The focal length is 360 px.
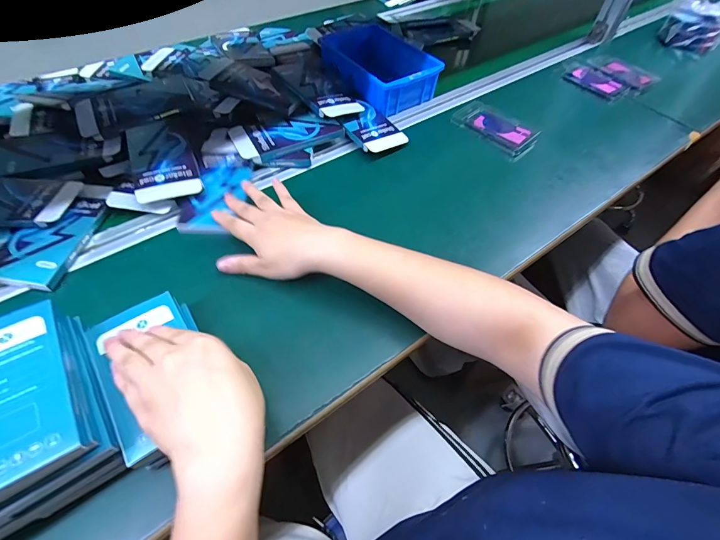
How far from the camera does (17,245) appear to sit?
0.404m

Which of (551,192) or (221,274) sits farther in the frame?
(551,192)

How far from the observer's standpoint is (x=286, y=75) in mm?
577

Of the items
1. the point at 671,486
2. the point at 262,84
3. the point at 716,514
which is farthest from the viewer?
the point at 262,84

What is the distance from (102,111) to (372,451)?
617mm

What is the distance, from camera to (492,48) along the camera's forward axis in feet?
4.163

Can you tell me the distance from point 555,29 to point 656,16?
0.292 meters

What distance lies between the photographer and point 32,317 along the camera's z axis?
286 mm

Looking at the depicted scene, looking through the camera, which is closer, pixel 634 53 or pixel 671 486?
pixel 671 486

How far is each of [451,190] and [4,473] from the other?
20.39 inches

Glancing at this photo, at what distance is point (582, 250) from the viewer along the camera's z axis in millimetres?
752

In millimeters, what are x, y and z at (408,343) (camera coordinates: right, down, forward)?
(50, 75, 370)

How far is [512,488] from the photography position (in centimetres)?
24.5

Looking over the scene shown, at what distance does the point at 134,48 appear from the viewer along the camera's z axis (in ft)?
2.599

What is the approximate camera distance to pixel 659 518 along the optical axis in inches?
6.87

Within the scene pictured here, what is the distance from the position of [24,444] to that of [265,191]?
1.023 feet

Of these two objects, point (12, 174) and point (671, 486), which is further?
point (12, 174)

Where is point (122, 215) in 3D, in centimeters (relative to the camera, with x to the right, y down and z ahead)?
(-29.5, -6.8, 45.0)

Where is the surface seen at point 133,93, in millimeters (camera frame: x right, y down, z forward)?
(-332, -259, 532)

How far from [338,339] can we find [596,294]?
624 millimetres

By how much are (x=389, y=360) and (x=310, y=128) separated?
35.7 cm

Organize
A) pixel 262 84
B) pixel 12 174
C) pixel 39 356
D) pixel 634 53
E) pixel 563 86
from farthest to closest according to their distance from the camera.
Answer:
pixel 634 53, pixel 563 86, pixel 262 84, pixel 12 174, pixel 39 356

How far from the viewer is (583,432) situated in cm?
24.8
